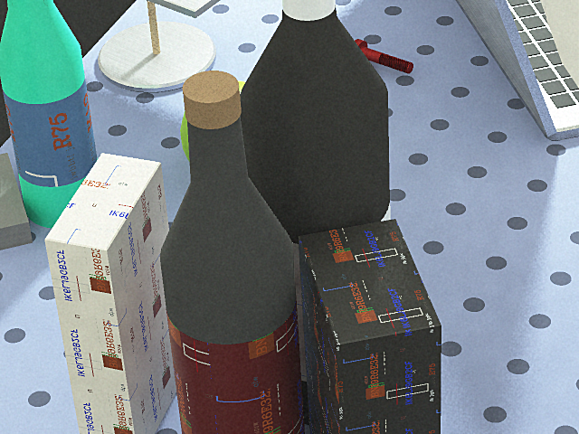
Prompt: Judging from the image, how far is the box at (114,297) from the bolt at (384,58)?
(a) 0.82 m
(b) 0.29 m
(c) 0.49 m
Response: (c)

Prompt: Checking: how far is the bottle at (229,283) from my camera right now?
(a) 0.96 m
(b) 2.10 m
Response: (a)

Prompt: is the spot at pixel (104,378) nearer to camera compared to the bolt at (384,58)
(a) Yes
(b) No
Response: (a)

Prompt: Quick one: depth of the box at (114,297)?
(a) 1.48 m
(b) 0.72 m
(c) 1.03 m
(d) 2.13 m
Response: (c)

